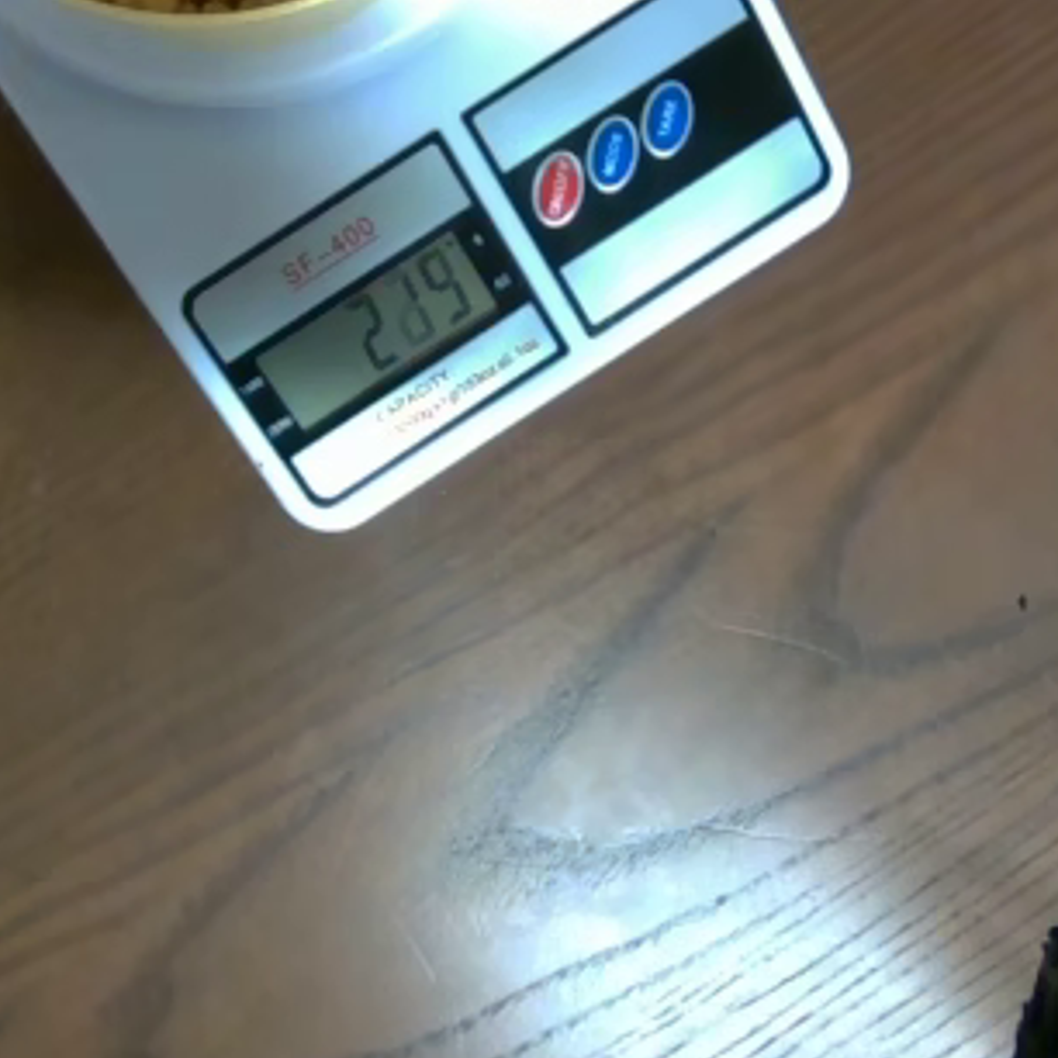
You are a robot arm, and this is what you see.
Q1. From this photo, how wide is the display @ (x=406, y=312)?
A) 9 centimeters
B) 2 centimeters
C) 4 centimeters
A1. B

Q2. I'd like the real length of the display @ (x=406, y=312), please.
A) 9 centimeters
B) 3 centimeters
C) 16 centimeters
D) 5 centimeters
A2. D

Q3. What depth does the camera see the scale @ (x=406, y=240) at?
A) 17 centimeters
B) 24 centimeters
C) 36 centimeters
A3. B

